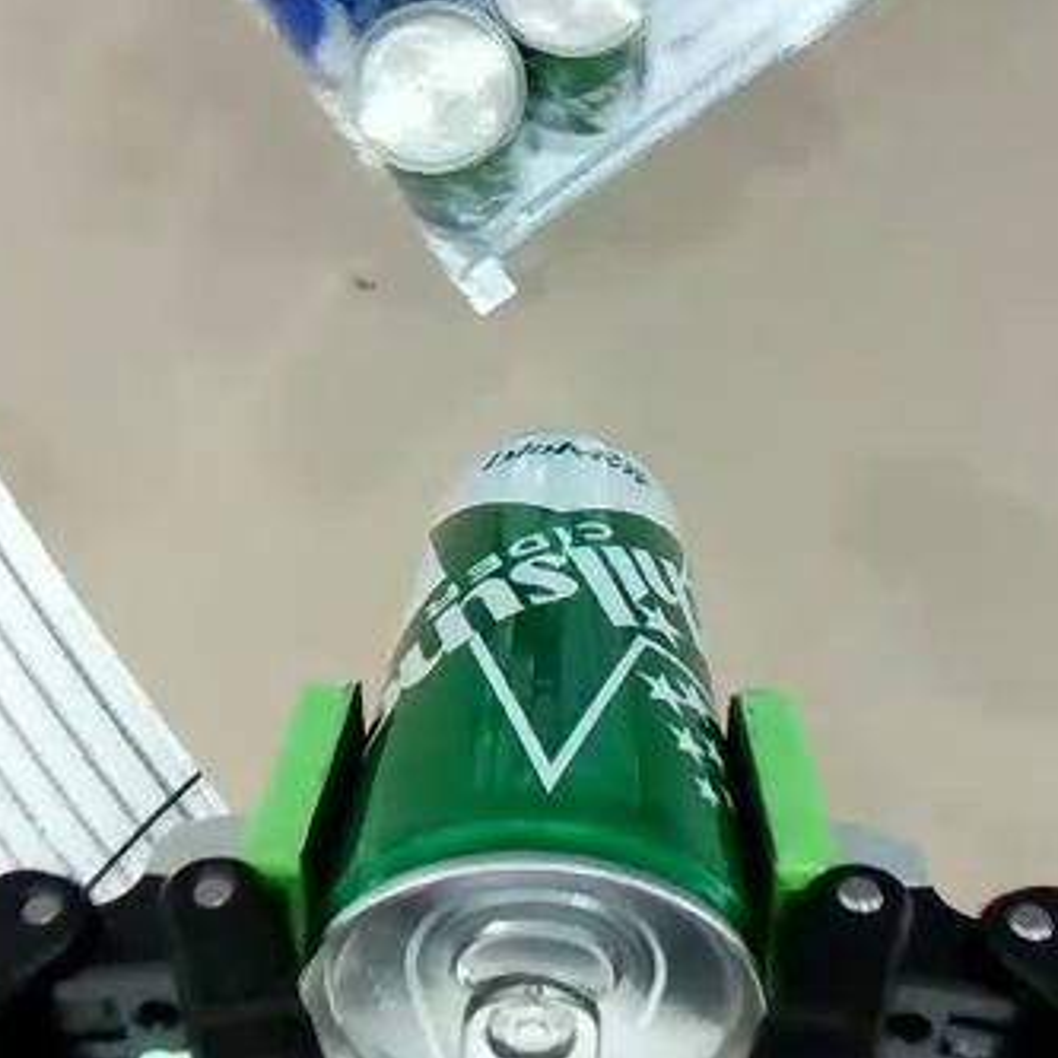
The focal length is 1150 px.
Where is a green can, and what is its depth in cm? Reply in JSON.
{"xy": [535, 948], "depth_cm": 9.6}
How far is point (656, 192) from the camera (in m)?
0.463
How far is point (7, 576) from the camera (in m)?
0.616
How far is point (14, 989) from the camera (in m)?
0.087
